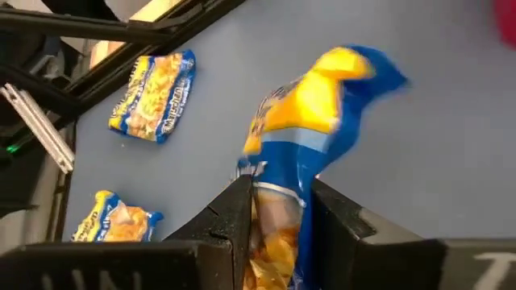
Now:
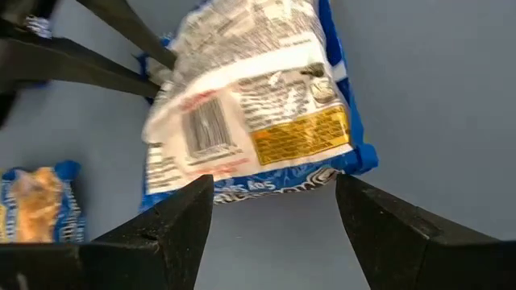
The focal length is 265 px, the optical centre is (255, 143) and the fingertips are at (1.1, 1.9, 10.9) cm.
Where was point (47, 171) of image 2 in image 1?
[140, 213]
